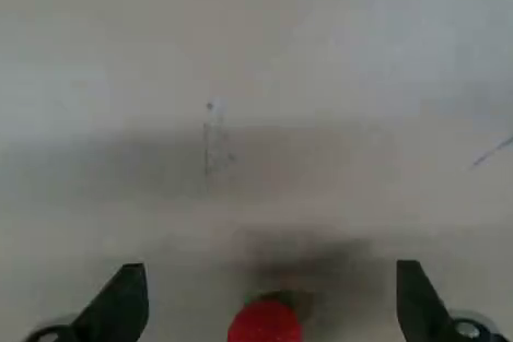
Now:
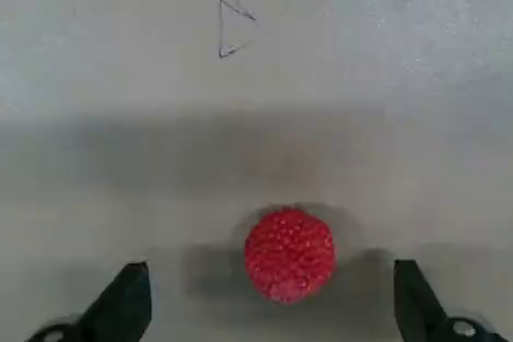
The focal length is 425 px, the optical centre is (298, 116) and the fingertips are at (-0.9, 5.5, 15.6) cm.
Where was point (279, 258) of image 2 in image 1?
out of view
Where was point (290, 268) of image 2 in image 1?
out of view
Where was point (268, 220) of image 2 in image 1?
[246, 317]
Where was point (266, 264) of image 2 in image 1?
out of view
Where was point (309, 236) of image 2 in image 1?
[279, 332]
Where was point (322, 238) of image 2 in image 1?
[291, 333]
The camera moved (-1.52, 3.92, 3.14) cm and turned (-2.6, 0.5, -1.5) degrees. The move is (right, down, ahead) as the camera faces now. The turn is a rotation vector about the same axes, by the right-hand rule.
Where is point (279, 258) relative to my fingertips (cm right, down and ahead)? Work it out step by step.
Match in image 1: out of view, so can't triangulate
Depth ≈ 14.2 cm
Right of the camera = (x − centre x) × depth / focal length = (279 − 298) × 14.2 / 425 = -0.6 cm
Down from the camera = (y − centre y) × depth / focal length = (258 − 116) × 14.2 / 425 = 4.7 cm
Offset = (right, down, depth) − fingertips = (-0.6, 4.7, 14.2) − (-0.9, 5.5, 15.6) = (0.3, -0.8, -1.4) cm
Between the fingers? yes
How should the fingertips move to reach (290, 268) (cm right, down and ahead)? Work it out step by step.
Match in image 1: out of view, so can't triangulate
Depth ≈ 14.1 cm
Right of the camera = (x − centre x) × depth / focal length = (290 − 298) × 14.1 / 425 = -0.3 cm
Down from the camera = (y − centre y) × depth / focal length = (268 − 116) × 14.1 / 425 = 5.0 cm
Offset = (right, down, depth) − fingertips = (-0.3, 5.0, 14.1) − (-0.9, 5.5, 15.6) = (0.6, -0.5, -1.5) cm
Between the fingers? yes
